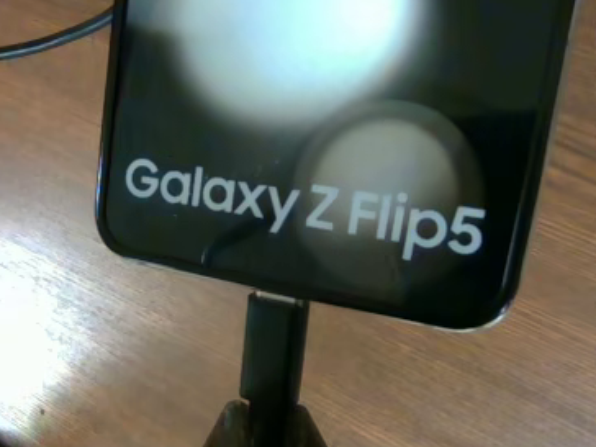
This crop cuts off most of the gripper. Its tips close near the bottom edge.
**Estimate the left/right move needed to align the gripper with the phone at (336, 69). (in m) Return JSON. Use signs: + is right.**
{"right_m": 0.009}

**Along the direction of approach, how far does the phone lie ahead of the tips in m? Return JSON.**
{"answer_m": 0.008}

**Does pointing the jaws straight at the phone require an upward or a downward shift in the gripper camera image? Return JSON.**
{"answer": "up"}

